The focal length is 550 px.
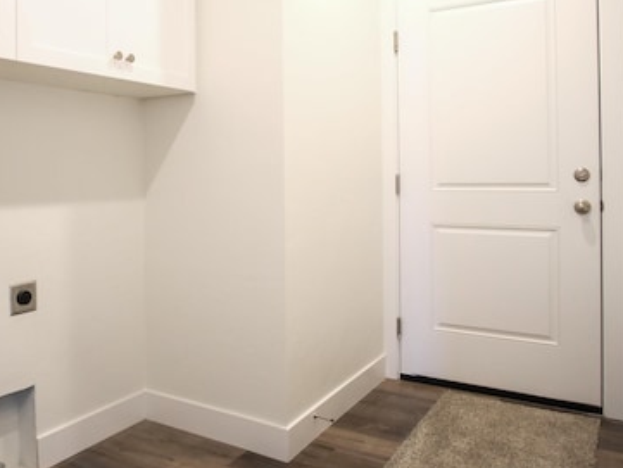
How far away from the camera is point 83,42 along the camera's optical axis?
169 centimetres

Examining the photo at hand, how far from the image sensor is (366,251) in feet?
9.42

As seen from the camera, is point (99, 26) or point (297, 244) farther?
point (297, 244)

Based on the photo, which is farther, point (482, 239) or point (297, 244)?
point (482, 239)

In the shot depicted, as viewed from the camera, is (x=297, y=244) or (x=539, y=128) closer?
(x=297, y=244)

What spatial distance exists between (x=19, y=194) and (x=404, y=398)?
2017 mm

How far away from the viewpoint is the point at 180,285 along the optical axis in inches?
92.0

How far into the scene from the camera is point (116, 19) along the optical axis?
181 centimetres

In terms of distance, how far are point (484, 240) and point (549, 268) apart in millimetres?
296

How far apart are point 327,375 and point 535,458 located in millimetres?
806

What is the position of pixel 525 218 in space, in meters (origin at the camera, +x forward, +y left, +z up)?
(2.79, -0.98, 0.08)

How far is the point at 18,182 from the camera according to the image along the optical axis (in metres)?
1.81

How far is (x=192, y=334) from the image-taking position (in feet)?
7.62

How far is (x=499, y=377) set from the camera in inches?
115

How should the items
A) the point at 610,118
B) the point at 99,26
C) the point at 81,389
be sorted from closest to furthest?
the point at 99,26 < the point at 81,389 < the point at 610,118

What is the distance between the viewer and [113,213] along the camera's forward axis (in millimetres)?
2232

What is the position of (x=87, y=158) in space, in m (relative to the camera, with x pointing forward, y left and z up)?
(2.08, 0.91, 0.31)

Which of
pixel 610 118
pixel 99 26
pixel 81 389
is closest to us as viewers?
pixel 99 26

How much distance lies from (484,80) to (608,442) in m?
1.62

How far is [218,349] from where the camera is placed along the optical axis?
7.46 feet

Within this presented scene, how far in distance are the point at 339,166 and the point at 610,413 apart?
158 cm

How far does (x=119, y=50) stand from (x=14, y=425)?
1.44 metres

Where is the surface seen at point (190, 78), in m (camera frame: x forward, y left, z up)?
(2.19, 0.50, 0.65)
